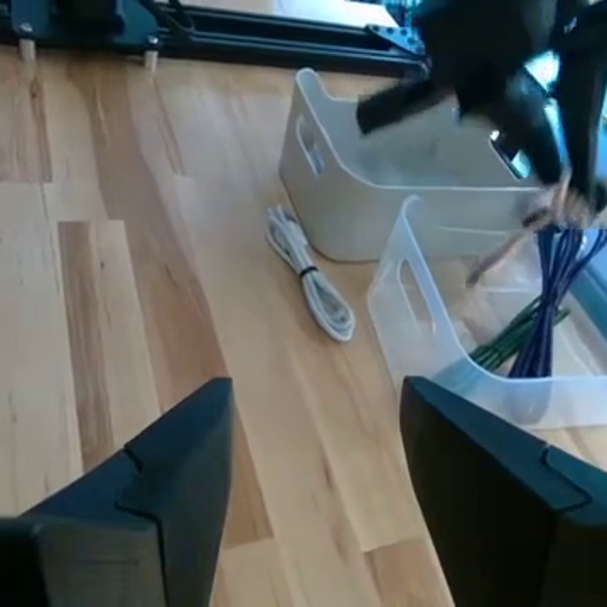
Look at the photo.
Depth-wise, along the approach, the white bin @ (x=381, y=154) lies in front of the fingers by 42.6 cm.
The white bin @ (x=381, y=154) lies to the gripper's right.
